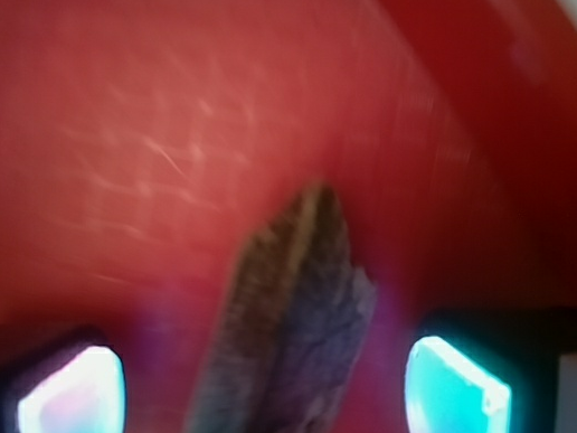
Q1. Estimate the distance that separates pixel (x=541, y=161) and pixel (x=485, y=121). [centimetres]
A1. They're about 1.5 cm apart.

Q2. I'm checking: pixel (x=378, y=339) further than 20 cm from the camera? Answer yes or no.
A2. No.

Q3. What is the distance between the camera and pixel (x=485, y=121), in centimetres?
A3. 8.5 cm, roughly.

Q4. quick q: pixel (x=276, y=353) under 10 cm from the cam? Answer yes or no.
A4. Yes.

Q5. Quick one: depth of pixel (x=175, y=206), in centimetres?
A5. It's about 8.4 cm away.

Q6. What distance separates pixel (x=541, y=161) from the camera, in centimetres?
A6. 8.2 cm.

